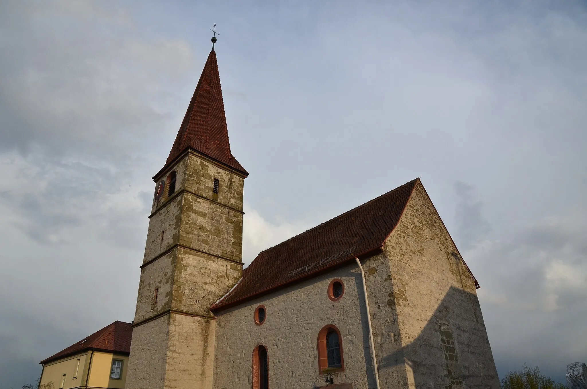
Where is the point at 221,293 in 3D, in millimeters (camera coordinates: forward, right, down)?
(18203, -3229, 4406)

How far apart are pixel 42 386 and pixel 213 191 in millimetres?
17241

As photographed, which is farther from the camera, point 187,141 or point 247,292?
point 187,141

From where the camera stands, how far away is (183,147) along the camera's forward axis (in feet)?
66.6

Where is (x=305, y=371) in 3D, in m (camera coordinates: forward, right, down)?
(12.80, 0.37, 5.55)

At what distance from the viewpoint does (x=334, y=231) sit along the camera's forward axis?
53.2ft

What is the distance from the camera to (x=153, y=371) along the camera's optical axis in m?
15.7

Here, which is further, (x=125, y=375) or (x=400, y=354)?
(x=125, y=375)

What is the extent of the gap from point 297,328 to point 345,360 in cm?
229

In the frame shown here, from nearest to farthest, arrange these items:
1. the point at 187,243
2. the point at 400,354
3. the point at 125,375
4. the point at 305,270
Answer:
the point at 400,354, the point at 305,270, the point at 187,243, the point at 125,375

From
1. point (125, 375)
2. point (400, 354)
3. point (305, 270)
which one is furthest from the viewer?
point (125, 375)

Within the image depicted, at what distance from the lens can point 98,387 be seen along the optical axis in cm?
2144

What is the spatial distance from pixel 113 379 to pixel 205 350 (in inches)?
357

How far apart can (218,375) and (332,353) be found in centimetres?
600

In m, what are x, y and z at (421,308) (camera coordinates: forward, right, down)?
(12.20, 3.83, 3.41)

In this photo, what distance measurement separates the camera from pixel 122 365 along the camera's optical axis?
22.8 metres

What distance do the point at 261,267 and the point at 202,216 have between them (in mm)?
3622

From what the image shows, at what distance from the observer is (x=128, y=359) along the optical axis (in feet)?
72.4

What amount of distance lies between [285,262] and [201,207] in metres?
5.16

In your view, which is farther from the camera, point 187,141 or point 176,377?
point 187,141

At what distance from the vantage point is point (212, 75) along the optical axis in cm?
2538

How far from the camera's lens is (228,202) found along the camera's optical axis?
20391 millimetres

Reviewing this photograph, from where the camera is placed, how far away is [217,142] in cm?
2206
